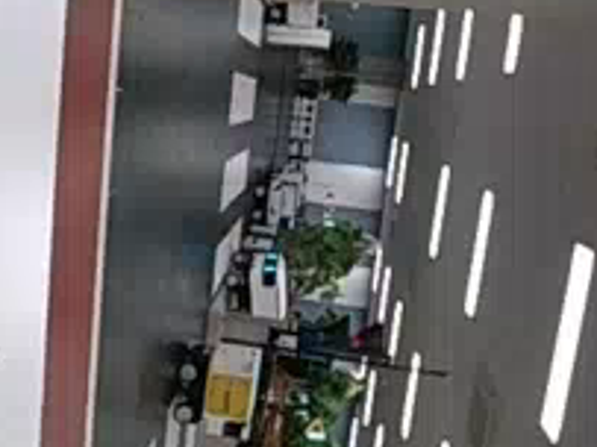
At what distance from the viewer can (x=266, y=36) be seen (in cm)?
867.5

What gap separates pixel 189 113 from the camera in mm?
4826

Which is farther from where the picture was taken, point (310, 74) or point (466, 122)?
point (310, 74)

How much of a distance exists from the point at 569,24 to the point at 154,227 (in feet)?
11.113

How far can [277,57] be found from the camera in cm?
1036.4

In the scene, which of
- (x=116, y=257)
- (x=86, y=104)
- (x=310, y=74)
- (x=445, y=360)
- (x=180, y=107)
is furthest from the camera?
(x=310, y=74)

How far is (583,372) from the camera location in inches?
156.58

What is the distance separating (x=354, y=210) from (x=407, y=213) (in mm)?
2002

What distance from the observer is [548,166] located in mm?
4969

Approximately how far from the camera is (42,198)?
0.523 metres

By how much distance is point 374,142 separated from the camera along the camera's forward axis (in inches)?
482.53

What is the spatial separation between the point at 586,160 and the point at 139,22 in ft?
9.702

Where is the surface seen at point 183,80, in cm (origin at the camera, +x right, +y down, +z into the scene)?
(-84.2, -104.5, 456.2)

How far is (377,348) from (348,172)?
5.820 metres

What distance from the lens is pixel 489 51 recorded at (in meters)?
7.096

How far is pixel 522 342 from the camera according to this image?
5.133 meters

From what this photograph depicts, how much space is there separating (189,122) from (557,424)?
3.268 m

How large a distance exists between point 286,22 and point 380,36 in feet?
10.909

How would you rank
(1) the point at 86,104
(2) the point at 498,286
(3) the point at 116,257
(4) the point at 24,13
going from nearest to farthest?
(4) the point at 24,13, (1) the point at 86,104, (3) the point at 116,257, (2) the point at 498,286

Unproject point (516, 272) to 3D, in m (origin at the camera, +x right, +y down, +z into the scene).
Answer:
(1.788, 0.394, 5.479)

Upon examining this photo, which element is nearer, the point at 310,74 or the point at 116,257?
the point at 116,257

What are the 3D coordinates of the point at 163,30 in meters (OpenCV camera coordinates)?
(-0.854, -1.217, 3.904)

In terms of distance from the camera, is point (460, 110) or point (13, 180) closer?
point (13, 180)
